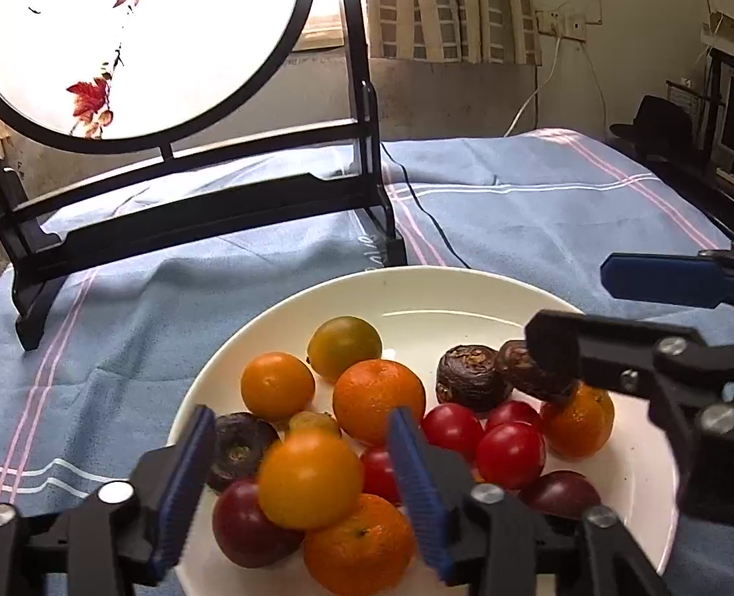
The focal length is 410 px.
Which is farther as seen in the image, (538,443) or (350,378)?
(350,378)

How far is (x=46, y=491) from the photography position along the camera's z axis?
0.15 m

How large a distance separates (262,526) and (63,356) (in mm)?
239

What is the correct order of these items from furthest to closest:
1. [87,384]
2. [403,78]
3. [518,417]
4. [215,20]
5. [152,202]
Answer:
[403,78]
[152,202]
[215,20]
[87,384]
[518,417]

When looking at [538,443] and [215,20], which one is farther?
[215,20]

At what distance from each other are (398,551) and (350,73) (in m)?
0.33

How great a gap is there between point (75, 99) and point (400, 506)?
35.3cm

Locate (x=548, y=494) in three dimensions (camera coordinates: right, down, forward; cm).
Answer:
(7.5, 7.6, 13.8)

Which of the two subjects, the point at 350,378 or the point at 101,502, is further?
the point at 350,378

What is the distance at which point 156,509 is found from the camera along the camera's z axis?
0.220ft

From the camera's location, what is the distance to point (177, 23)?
9.28 inches

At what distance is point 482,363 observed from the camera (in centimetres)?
21.0

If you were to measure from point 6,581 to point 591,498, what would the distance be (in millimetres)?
189

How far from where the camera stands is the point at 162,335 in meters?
0.28

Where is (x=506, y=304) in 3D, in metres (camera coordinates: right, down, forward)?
(0.091, 0.004, 0.256)

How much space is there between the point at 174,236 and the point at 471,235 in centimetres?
27.1

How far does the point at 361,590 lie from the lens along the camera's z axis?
0.13 m

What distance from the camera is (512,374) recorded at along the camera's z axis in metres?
0.17

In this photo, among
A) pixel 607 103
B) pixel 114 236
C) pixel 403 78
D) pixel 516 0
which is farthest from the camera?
pixel 607 103

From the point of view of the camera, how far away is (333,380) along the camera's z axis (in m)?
0.22

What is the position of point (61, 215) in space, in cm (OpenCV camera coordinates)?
(-43.1, -12.6, 45.6)

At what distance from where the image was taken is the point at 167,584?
0.452 ft

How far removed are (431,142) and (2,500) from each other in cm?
63.9
